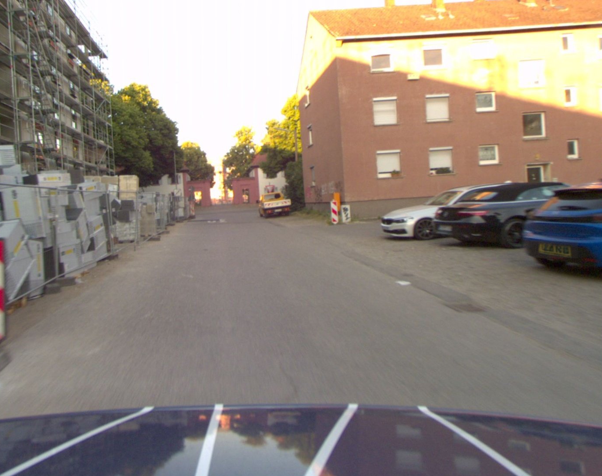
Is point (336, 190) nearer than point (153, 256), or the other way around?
point (153, 256)

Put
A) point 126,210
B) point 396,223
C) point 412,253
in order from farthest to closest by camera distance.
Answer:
point 126,210 > point 396,223 > point 412,253

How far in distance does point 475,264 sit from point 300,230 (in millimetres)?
11108

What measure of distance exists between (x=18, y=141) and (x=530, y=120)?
1063 inches

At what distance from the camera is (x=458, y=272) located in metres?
8.54

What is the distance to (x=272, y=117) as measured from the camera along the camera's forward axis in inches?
2110

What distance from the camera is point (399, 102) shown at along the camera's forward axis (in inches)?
848

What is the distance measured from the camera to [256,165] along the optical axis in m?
65.9

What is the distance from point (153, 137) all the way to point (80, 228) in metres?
41.9

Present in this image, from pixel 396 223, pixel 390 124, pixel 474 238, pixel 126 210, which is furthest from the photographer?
pixel 390 124

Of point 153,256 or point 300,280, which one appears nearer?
point 300,280

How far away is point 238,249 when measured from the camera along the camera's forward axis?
1312cm

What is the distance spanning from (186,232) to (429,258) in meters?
13.4

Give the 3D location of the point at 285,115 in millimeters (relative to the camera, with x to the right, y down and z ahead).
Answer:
(-2739, -17538, 56364)

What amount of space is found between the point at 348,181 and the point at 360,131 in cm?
263

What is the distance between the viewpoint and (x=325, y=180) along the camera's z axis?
80.6 feet

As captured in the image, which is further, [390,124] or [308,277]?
[390,124]

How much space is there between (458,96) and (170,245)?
16781 millimetres

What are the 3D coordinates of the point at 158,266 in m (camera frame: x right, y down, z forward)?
(-3.72, 0.77, 9.80)

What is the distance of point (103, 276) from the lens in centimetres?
874

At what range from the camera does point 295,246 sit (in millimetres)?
13669

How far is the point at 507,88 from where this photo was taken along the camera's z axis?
22608mm

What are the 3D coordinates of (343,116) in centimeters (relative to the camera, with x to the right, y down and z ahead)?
(199, -631, 2093)
